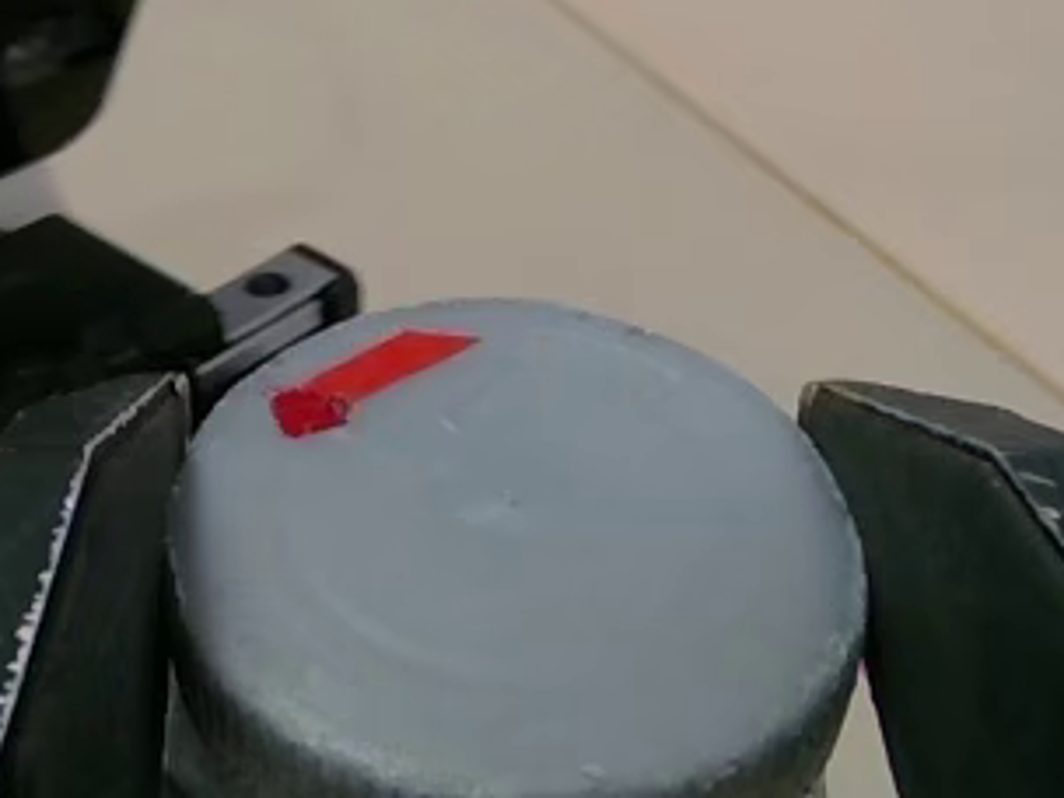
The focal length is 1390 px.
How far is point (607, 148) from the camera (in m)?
0.44
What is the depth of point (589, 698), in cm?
7.9
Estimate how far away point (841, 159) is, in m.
0.46
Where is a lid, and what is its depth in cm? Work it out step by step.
Pixel: (512, 582)
Opposite edges: (180, 602), (862, 602)
Span in the image = 862 - 180 = 682 px
Actual span ≈ 4.3 cm
Depth = focal length * actual span / span in the image = 1390 * 4.3 / 682 = 8.8 cm
